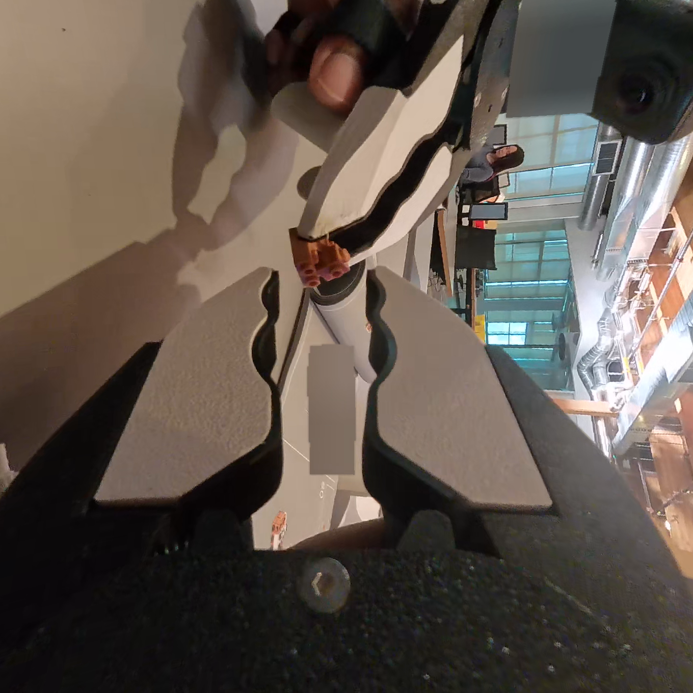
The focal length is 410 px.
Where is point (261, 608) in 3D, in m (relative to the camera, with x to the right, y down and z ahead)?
(-0.010, 0.030, 0.051)

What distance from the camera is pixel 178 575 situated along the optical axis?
52 mm

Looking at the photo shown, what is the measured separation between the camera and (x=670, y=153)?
4.45 metres

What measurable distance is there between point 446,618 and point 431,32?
0.511 feet

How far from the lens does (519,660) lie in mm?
50

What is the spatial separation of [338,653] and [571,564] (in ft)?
0.11

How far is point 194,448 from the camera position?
7.1cm

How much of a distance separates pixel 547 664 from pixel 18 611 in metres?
0.06

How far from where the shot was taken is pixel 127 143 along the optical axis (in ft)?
0.43

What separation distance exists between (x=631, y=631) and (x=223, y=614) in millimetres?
49

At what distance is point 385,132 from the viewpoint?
0.13m

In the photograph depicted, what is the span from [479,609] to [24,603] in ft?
0.18

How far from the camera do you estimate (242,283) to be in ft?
0.37

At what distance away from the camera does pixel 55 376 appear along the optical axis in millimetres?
116

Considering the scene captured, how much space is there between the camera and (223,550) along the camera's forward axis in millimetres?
58

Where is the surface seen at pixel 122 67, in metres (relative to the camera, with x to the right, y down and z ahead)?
(-0.079, -0.098, 0.128)

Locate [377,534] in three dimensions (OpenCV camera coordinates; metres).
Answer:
(0.013, 0.089, 0.213)
